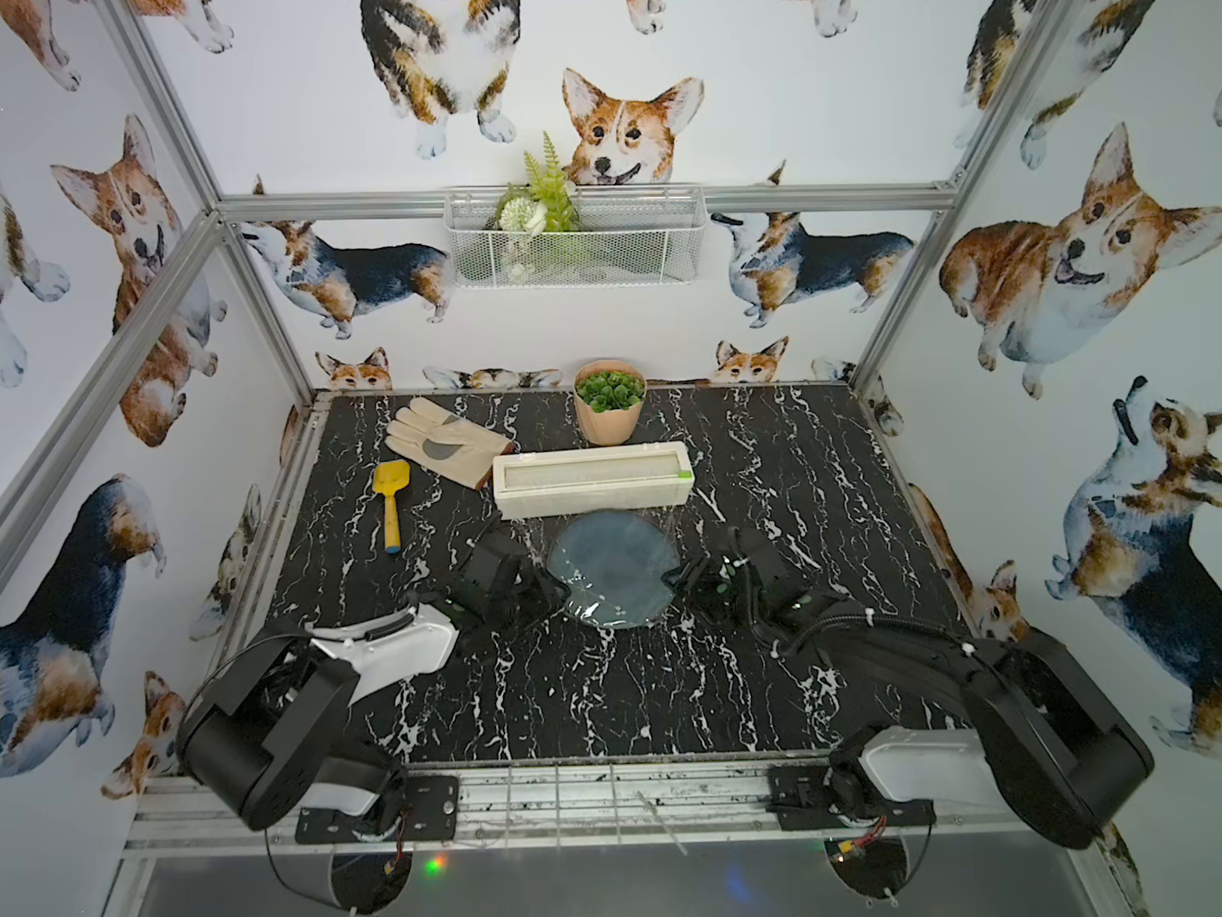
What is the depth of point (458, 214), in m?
0.937
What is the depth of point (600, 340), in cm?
118.5
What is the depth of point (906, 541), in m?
1.008
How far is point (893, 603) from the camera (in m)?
0.934
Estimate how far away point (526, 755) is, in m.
0.798
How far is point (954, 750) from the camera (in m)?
0.538
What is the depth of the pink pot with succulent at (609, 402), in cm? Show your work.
Edge pixels: (574, 402), (644, 402)
Actual span ~ 12.4 cm
Span in pixels = 644 - 574 = 70 px
Focal length ~ 580 px
Depth = focal length * actual span / span in pixels = 580 * 12.4 / 70 = 102.7 cm
